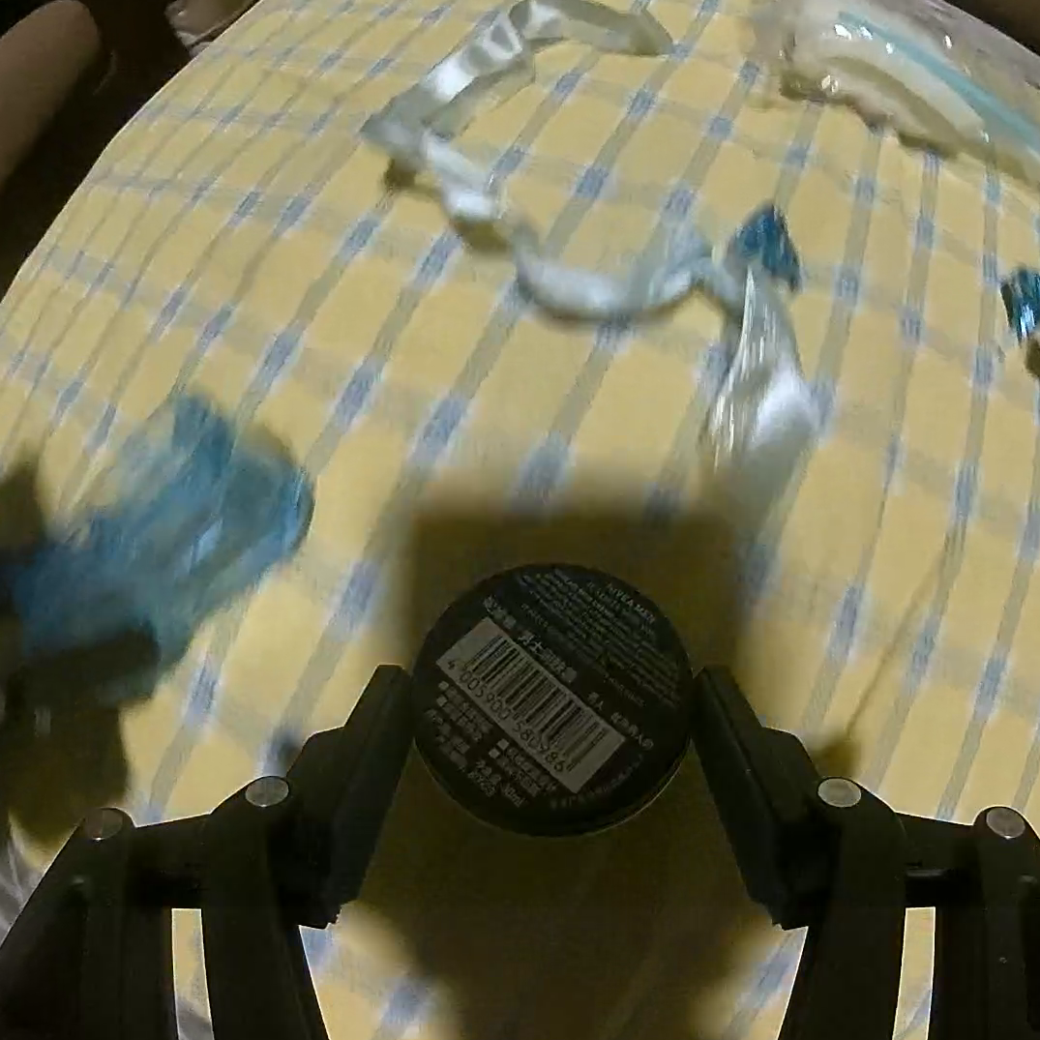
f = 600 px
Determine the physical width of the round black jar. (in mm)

50 mm.

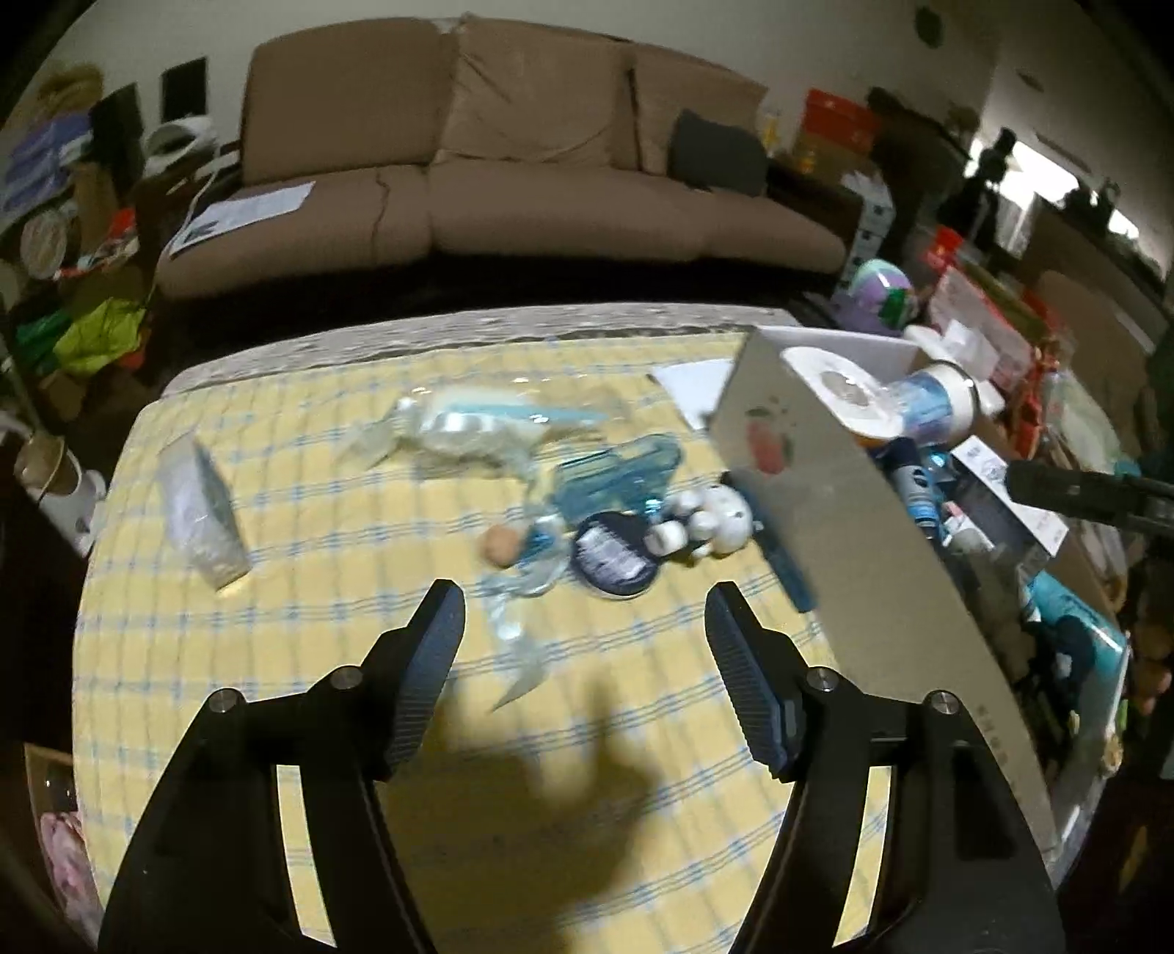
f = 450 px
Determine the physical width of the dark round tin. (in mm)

54 mm.

